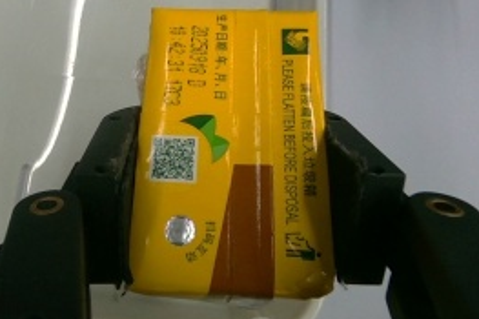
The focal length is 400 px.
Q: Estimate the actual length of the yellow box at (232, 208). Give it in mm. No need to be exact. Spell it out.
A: Sixty-four millimetres.
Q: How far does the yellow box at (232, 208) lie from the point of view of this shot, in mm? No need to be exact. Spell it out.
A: Eighty-two millimetres.
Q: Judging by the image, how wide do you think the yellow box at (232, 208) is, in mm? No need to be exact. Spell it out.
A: Forty-one millimetres.
